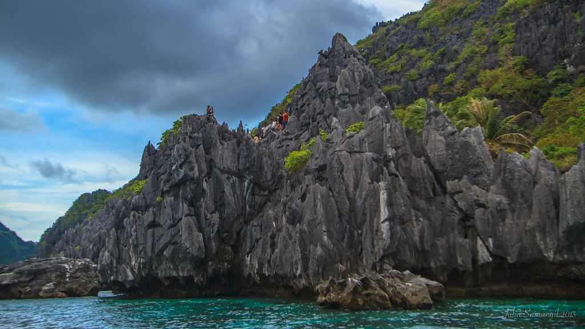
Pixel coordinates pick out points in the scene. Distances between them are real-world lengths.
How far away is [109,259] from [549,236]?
50521 mm

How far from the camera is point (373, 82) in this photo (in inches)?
2506

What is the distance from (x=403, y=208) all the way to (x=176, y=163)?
1181 inches

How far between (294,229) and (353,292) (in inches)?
521

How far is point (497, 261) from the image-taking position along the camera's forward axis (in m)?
30.7

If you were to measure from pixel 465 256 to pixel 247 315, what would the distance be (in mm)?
18238

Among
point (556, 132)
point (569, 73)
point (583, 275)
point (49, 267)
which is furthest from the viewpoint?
point (49, 267)

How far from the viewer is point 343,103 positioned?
59906 mm

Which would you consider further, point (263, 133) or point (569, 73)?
point (263, 133)

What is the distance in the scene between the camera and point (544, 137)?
4169 centimetres

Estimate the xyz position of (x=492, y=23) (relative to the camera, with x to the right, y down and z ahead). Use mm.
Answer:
(41240, -29086, 79250)

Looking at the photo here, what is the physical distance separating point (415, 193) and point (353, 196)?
581 cm

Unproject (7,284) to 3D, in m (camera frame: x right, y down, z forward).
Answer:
(-44.09, 18.58, 59.28)

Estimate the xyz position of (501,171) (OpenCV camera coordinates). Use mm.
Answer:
(17684, 555, 32406)

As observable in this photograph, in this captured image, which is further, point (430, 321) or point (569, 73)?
point (569, 73)

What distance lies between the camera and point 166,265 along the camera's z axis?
4562 centimetres

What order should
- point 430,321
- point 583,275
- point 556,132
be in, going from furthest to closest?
1. point 556,132
2. point 583,275
3. point 430,321

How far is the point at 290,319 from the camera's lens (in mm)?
24812

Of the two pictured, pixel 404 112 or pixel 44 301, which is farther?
pixel 404 112

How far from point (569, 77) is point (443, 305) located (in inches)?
1642

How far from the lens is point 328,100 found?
62.2 m

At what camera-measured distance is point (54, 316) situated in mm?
33531

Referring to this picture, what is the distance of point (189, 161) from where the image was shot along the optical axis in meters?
50.1
